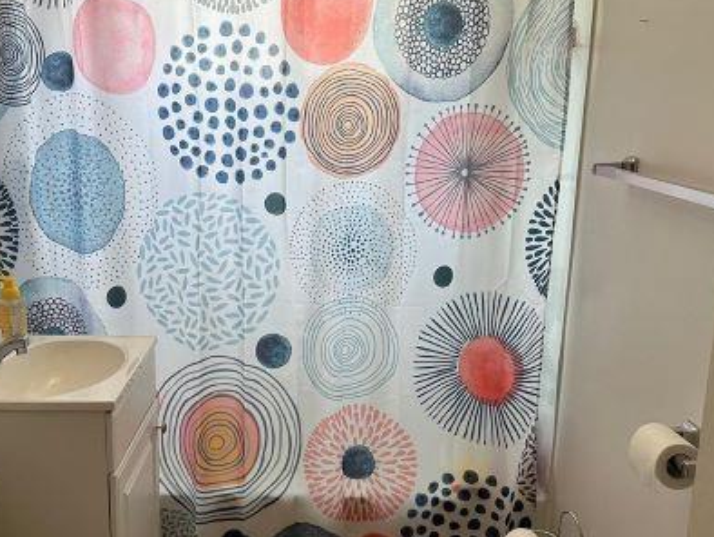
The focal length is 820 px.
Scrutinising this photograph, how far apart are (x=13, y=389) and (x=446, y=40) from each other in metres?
1.35

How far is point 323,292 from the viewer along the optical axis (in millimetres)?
2238

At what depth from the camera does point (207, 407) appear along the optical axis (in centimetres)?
227

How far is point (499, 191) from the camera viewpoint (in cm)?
219

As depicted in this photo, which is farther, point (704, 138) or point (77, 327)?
point (77, 327)

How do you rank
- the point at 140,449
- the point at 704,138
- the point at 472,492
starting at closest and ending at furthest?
the point at 704,138 < the point at 140,449 < the point at 472,492

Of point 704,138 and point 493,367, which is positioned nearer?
point 704,138

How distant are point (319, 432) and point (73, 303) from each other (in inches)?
30.4

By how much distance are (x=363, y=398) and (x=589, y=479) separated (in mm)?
636

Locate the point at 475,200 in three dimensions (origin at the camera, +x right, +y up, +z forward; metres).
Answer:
(0.31, 0.18, 2.20)

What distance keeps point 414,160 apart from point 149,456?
103 cm

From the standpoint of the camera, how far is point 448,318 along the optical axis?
2.26 meters

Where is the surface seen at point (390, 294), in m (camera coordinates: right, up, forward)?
(0.09, -0.07, 2.25)

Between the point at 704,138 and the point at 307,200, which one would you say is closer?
the point at 704,138

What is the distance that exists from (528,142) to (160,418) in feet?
4.06

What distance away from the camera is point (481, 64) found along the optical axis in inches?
84.0

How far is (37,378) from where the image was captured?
1.99 meters

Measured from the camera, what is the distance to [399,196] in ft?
7.18

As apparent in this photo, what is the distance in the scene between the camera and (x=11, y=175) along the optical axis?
2132 millimetres

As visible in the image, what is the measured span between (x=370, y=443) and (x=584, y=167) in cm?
95

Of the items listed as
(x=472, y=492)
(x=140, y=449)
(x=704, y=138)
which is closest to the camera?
(x=704, y=138)

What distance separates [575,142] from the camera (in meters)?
2.19

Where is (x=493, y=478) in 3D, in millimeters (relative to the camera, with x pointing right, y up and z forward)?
(391, -600, 2344)
